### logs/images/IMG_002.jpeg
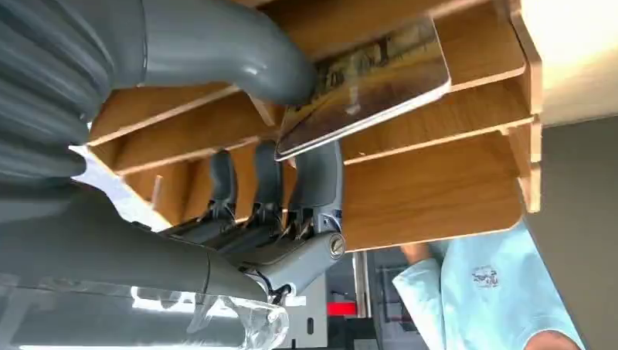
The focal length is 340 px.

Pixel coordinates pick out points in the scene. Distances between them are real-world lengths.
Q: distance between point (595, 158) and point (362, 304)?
1.185 meters
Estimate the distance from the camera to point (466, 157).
0.212 meters
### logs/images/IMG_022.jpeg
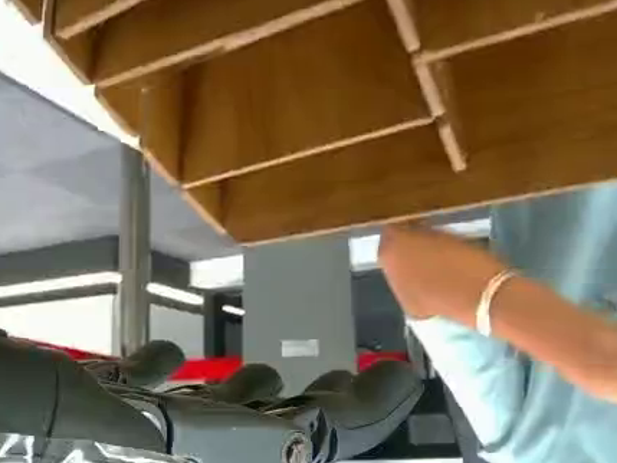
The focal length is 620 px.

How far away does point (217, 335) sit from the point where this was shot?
4.009 meters
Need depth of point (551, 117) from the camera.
0.220 meters
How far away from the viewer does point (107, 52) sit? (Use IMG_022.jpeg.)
0.200 meters
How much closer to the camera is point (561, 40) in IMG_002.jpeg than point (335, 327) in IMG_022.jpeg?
0.870 meters
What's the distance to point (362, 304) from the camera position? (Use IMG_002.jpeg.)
1.342 meters
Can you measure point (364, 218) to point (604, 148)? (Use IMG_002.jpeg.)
0.244 meters
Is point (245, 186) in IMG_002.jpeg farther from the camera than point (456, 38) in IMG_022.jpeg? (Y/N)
Y
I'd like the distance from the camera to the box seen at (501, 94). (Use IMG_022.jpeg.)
0.229 meters
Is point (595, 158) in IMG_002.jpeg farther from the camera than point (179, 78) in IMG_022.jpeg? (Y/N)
Y
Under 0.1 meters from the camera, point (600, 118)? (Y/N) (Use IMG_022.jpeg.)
N
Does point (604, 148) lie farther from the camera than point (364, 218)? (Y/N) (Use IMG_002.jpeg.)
Y
